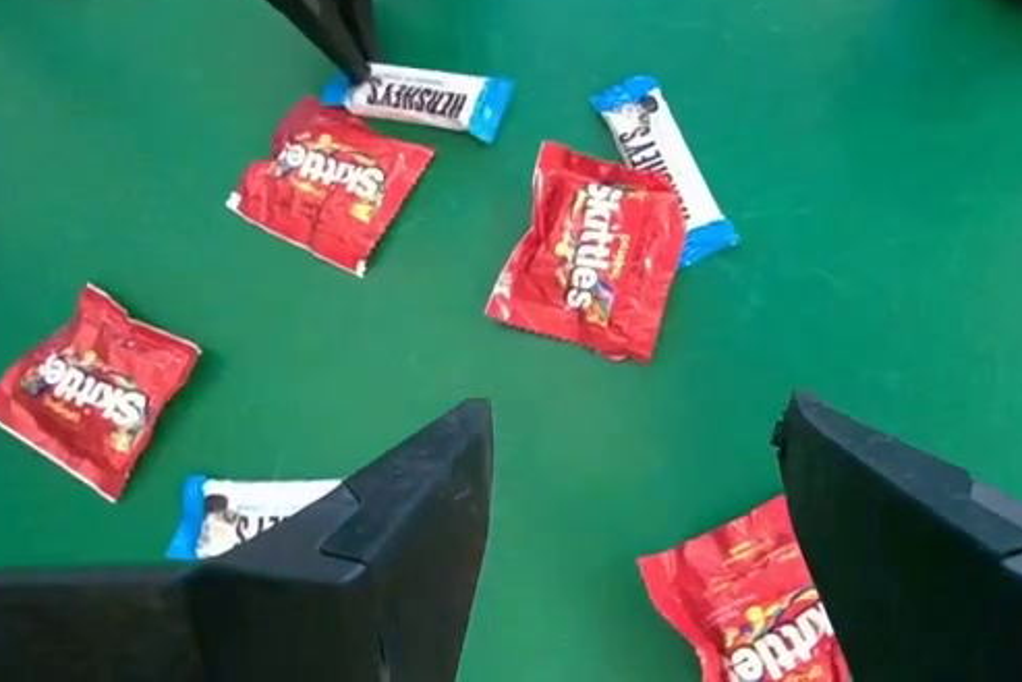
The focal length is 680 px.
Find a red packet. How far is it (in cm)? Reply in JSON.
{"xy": [77, 401], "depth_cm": 29.0}
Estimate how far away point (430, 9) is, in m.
0.349
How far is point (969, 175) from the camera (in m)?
0.289
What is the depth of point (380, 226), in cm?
30.6
